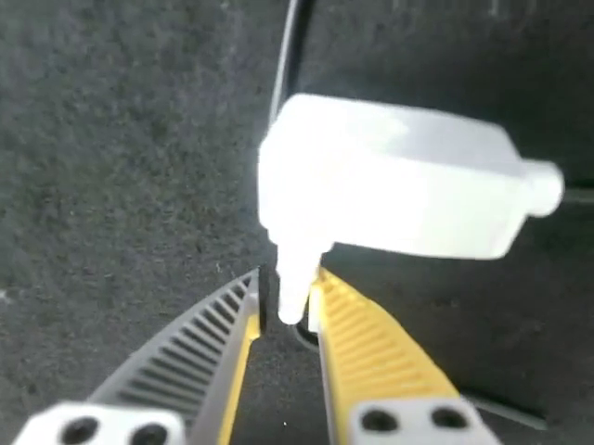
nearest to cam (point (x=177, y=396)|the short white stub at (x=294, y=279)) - Point (x=177, y=396).
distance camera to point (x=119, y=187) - 12cm.
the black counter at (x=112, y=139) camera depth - 11cm.
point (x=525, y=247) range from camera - 12cm.
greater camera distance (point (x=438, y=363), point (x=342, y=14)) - Point (x=438, y=363).
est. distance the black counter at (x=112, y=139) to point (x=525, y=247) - 11cm.
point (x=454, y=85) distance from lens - 9cm.
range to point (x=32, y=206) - 12cm.
